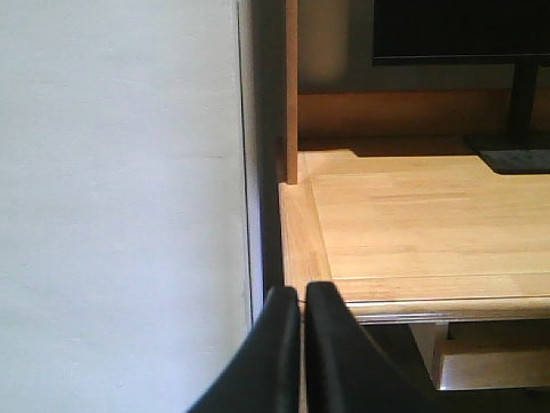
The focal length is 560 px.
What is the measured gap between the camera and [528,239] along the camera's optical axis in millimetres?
631

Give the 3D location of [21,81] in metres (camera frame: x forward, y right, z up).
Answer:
(0.737, -0.323, 0.160)

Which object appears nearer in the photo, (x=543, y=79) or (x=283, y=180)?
(x=283, y=180)

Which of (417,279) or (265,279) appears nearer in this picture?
(417,279)

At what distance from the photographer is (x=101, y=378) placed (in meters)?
0.93

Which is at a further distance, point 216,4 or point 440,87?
point 440,87

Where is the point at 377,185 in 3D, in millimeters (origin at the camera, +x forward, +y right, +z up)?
(786, 144, 29)

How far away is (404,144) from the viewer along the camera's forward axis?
94.8 cm

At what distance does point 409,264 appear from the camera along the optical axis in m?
0.59

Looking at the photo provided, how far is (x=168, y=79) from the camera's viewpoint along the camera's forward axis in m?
0.73

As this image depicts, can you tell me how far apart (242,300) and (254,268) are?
5.2 cm

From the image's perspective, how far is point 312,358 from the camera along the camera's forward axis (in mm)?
97

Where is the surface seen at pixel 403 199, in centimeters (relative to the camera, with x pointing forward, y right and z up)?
(73.7, 16.8, 0.9)

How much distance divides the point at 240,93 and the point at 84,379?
1.720 ft

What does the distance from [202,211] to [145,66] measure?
0.21m

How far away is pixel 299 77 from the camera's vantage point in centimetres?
100.9

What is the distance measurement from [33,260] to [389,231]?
0.52m

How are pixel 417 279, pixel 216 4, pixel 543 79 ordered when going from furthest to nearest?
pixel 543 79 > pixel 216 4 > pixel 417 279

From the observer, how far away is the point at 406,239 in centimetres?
63.8

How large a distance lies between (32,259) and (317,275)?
473 mm

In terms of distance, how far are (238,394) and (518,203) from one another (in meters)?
0.71

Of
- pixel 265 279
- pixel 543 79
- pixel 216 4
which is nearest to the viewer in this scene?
pixel 216 4

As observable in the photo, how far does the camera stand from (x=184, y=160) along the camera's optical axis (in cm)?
78.0
